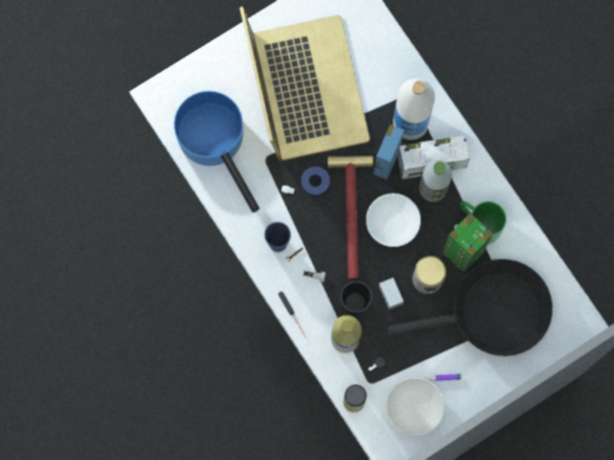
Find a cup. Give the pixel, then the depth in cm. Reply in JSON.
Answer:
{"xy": [356, 296], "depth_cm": 442.9}

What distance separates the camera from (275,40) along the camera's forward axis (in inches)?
179.46

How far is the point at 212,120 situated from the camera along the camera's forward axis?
4522 millimetres

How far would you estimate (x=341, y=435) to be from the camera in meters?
5.026

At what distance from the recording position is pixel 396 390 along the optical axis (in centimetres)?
436.7

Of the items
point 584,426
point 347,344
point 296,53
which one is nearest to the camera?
point 347,344

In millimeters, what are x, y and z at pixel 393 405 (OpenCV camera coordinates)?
(209, 424, 4366)

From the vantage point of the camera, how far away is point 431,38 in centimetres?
527.0

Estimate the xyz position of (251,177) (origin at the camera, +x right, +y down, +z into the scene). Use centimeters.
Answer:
(-13.7, -13.0, 449.6)

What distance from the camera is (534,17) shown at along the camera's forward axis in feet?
17.341

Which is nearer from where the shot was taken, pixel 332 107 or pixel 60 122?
pixel 332 107

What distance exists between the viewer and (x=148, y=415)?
5036mm

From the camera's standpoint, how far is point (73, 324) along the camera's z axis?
5.089 m

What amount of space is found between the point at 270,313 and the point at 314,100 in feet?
2.658

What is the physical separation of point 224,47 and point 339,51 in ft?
0.944

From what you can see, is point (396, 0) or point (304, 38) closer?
point (304, 38)

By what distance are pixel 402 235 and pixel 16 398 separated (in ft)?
4.196

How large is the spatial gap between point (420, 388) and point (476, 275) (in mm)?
309

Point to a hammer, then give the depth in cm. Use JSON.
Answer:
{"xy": [351, 204], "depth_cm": 445.6}
